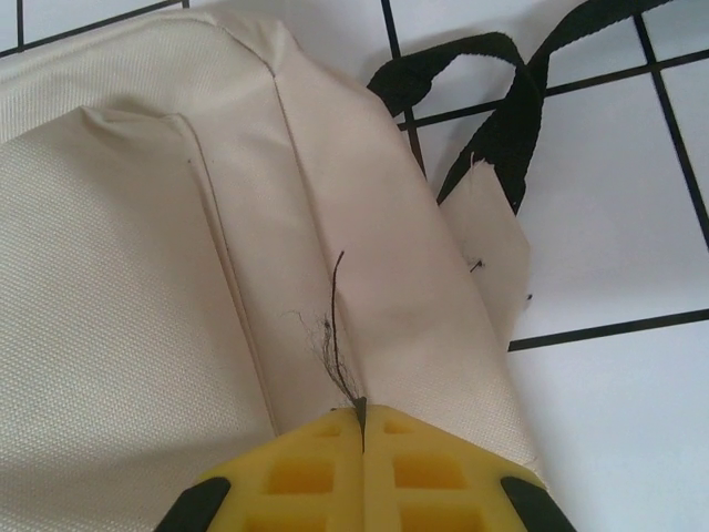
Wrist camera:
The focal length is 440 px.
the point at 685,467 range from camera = 15.3 centimeters
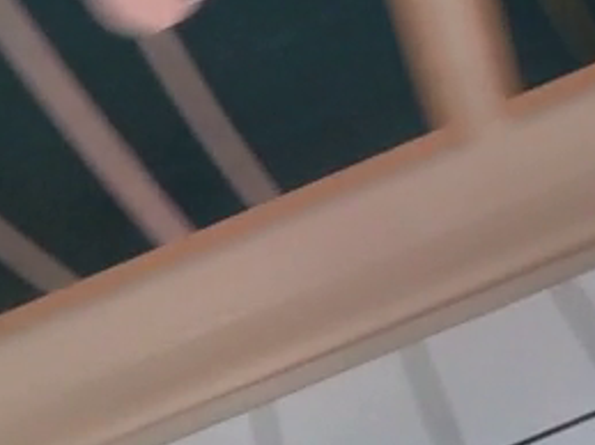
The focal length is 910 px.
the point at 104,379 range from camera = 57.0 centimeters
